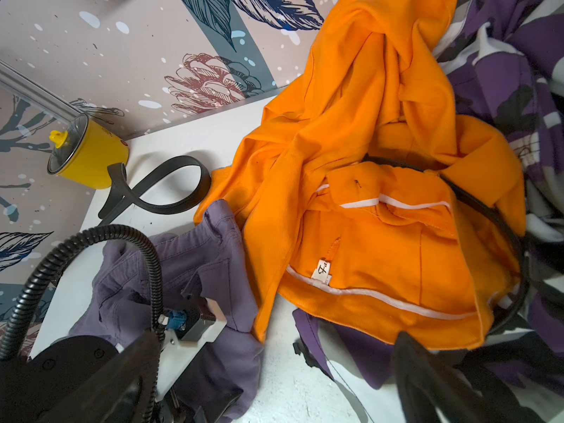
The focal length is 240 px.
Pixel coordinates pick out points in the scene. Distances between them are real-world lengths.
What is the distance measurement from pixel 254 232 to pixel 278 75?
0.350 m

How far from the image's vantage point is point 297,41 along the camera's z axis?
0.434 meters

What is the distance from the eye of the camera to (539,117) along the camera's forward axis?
0.195 meters

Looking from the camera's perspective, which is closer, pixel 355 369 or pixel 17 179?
pixel 355 369

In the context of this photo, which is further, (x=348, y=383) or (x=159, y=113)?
(x=159, y=113)

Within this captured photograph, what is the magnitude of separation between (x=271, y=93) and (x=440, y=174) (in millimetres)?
392

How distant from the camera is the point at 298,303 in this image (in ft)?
0.937

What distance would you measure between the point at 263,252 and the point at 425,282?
0.607ft

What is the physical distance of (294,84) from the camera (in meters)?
0.406

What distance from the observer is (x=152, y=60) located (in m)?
0.516

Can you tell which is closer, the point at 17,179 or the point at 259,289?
the point at 259,289

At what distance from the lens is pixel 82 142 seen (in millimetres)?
568

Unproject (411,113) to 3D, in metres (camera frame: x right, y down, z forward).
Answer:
(0.152, -0.108, 0.284)

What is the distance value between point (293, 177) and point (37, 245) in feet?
2.582

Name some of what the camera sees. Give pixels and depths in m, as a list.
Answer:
- orange trousers [377,256]: 0.293 m
- threaded belt [471,200]: 0.225 m
- loose belt [204,183]: 0.463 m

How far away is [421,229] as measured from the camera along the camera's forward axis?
27.7cm

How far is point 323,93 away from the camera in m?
0.311

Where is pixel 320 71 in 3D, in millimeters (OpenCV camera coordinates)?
(50, -169, 307)
